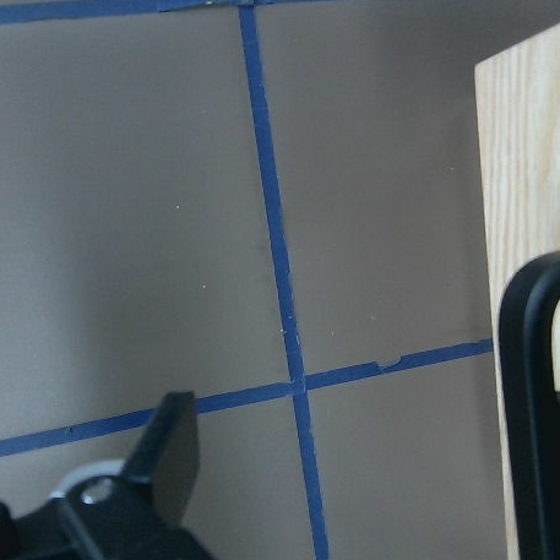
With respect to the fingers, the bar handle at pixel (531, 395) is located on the right.
